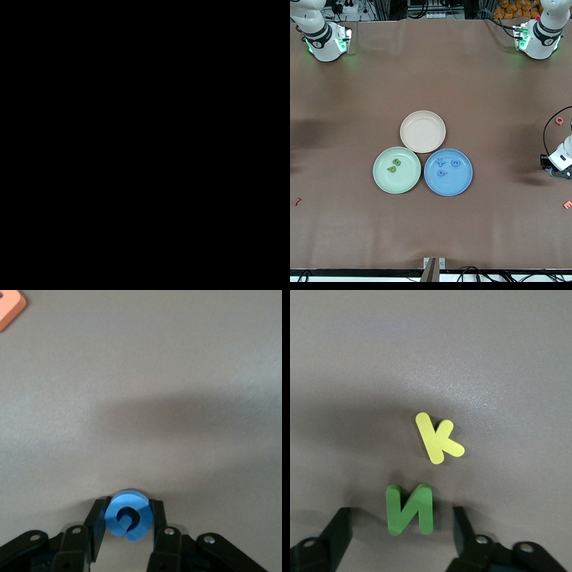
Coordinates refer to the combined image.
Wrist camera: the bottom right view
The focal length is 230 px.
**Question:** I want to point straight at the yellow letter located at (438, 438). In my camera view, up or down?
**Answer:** Up, toward the yellow letter located at (438, 438).

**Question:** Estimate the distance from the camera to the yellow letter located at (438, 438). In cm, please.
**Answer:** Maybe 13.9 cm.

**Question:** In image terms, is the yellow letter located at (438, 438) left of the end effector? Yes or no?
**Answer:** no

